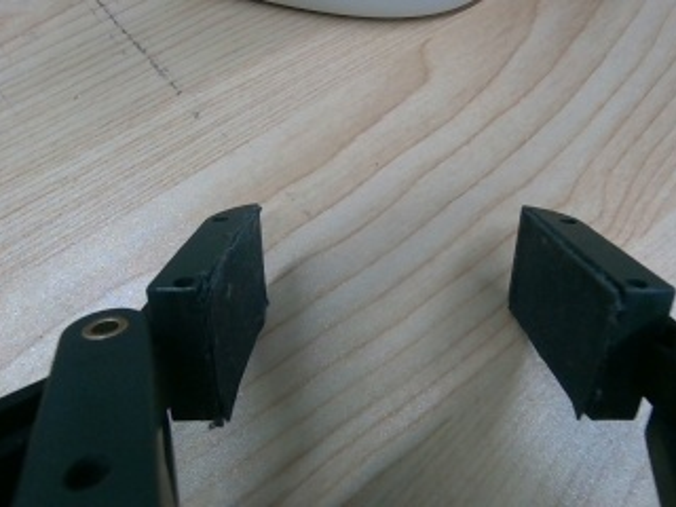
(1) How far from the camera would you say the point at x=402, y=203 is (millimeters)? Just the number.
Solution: 119
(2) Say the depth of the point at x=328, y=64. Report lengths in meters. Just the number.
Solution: 0.142
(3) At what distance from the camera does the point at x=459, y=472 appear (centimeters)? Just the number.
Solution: 9.1
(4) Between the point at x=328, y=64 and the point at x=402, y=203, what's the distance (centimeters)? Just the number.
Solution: 5.5
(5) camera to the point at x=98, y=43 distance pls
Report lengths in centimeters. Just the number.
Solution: 14.8
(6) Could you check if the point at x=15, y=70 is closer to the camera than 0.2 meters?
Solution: yep
